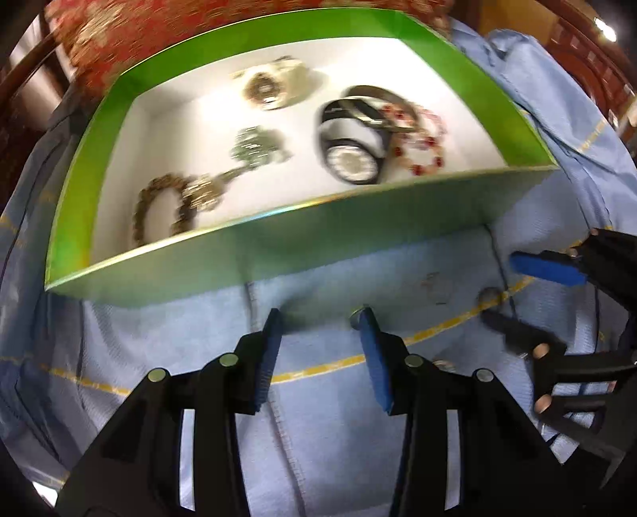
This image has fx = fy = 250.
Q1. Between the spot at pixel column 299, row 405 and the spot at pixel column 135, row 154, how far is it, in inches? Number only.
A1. 9.2

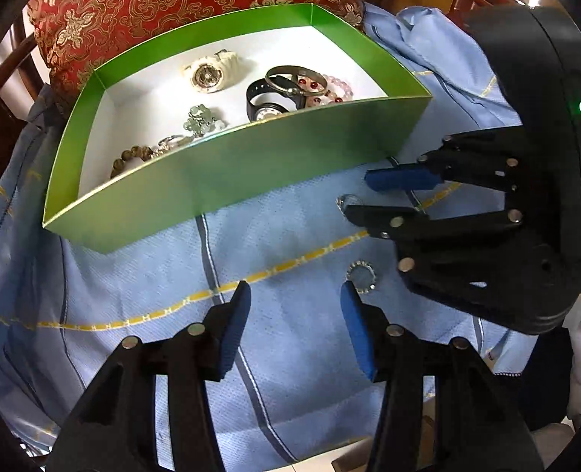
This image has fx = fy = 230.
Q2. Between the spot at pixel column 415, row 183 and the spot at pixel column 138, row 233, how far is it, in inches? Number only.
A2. 7.8

